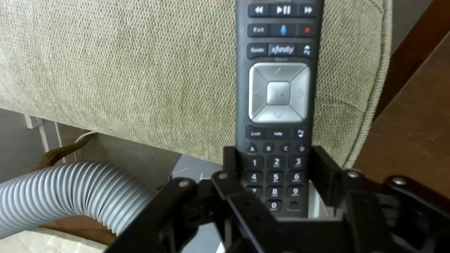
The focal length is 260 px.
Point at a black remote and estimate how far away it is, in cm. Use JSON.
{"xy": [277, 94], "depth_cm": 15.2}
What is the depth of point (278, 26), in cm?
14.2
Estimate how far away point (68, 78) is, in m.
0.280
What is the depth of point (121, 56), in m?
0.256
